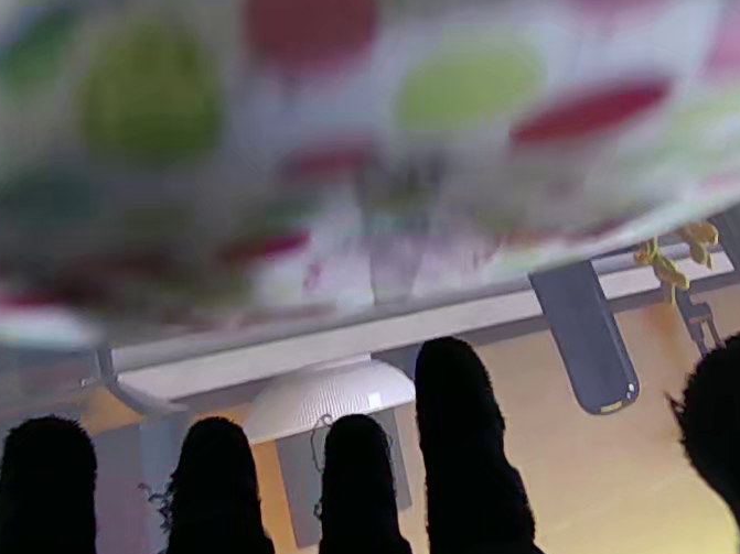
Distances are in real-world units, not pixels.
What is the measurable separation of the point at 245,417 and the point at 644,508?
0.40 metres

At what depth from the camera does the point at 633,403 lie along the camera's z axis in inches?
24.10

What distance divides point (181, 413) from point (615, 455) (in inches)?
16.20

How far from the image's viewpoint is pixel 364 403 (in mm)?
504

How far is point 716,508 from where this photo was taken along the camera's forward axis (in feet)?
2.02

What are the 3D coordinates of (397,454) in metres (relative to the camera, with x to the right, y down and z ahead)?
(0.023, 0.150, 0.505)

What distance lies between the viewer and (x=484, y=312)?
575 mm

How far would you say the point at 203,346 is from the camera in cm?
46.8

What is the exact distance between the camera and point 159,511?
426mm

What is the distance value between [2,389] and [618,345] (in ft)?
1.82

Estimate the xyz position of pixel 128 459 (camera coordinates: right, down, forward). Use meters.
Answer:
(-0.174, 0.132, 0.427)

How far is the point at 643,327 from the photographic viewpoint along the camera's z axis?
2.123 ft

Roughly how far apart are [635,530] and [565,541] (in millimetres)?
84

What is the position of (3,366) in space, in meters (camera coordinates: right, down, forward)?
(-0.256, 0.063, 0.415)

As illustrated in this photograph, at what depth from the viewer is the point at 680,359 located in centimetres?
65.6

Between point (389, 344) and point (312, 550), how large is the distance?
0.587 ft

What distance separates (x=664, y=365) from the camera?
2.114 ft
